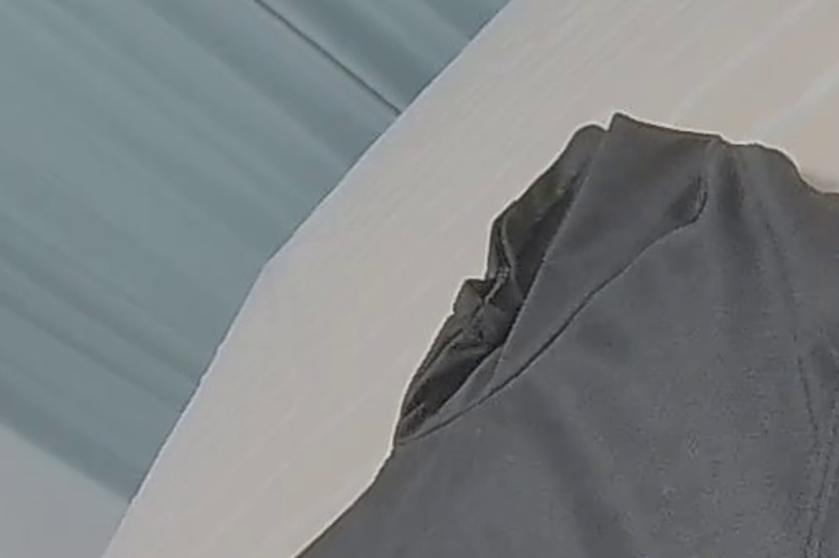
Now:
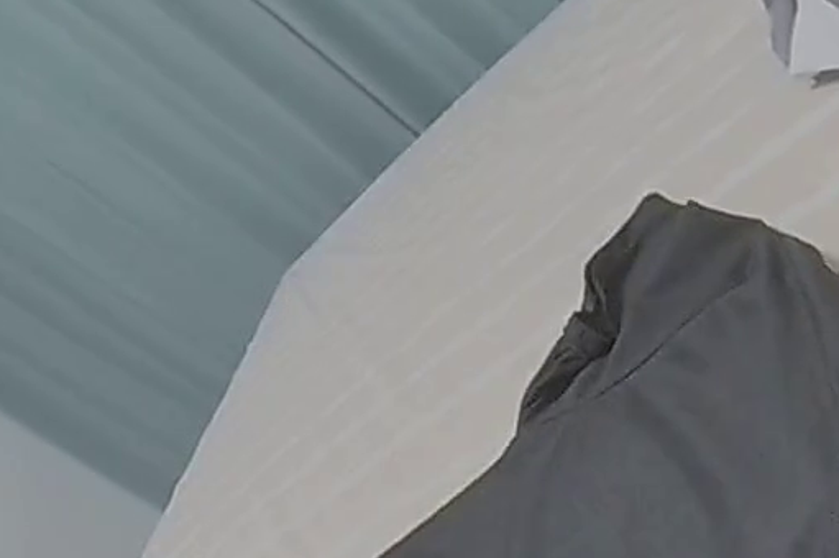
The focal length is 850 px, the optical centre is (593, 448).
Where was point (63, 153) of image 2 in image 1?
[40, 147]
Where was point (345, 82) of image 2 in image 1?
[329, 66]
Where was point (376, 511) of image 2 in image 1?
[265, 540]
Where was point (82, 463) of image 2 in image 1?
[77, 469]
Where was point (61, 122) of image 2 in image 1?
[37, 114]
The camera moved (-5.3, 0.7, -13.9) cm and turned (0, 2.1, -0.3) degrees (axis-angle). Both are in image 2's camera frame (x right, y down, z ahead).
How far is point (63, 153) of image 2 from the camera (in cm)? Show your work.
Same point in image 1: (40, 147)
Lens distortion: too large to triangulate
Depth ≈ 173.6 cm
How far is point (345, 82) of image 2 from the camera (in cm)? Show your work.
Same point in image 1: (329, 66)
Lens distortion: too large to triangulate
Depth ≈ 167.4 cm
